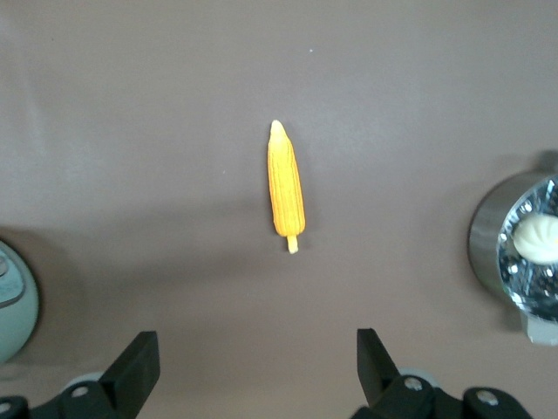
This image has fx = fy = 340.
hmm, the corn... left of my hand or right?
A: right
B: left
Answer: A: right
The corn — how far ahead of the fingertips along the approach axis?
A: 18 cm
B: 9 cm
C: 37 cm
Answer: C: 37 cm
Compute the up-down displacement of the corn from the gripper's pointing axis in the gripper's own frame.
A: up by 5 cm
B: down by 5 cm
Answer: A: up by 5 cm
